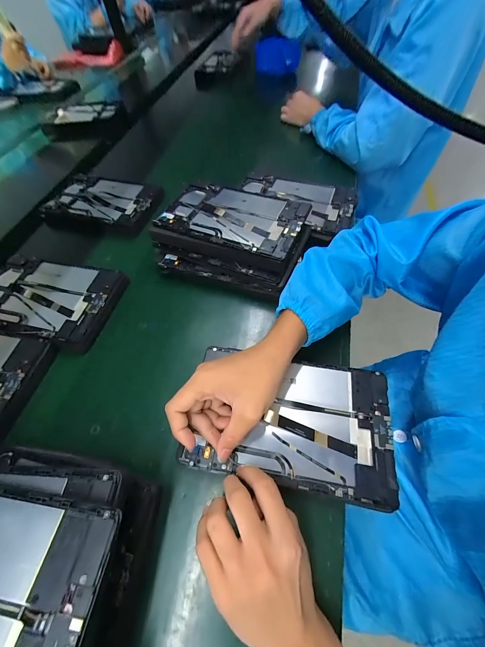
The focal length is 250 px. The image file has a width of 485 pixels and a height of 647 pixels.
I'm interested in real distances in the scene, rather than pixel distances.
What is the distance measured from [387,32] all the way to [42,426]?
956 mm

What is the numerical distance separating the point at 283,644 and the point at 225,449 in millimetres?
147

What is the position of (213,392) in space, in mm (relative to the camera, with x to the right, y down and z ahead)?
(-31, 72, 261)

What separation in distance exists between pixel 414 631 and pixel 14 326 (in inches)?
28.57

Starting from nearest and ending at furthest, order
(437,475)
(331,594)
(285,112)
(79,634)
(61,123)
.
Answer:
(79,634)
(331,594)
(437,475)
(285,112)
(61,123)

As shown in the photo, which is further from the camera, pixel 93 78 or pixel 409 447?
pixel 93 78

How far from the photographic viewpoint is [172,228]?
42.1 cm

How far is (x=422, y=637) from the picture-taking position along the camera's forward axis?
32.8 centimetres

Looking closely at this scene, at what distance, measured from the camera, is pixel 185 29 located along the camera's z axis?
1301mm

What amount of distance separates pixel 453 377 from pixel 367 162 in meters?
0.533

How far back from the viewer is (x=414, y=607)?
0.330 metres

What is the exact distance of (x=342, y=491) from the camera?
0.881 feet

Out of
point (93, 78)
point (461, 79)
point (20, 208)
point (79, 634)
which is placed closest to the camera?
point (79, 634)

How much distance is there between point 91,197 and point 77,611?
663mm

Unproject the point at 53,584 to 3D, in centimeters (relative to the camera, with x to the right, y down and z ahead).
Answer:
(-13.0, 18.0, 16.7)

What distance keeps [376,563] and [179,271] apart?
544 mm

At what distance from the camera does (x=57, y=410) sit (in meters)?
0.333

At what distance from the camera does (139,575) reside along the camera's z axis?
0.241 meters

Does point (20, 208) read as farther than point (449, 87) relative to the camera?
Yes

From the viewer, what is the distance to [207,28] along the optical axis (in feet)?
4.187

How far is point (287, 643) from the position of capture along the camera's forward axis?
0.196 m

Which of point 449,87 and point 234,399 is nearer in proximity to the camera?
point 234,399

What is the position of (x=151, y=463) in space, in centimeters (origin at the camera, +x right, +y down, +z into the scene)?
(-11.2, 17.2, 30.2)
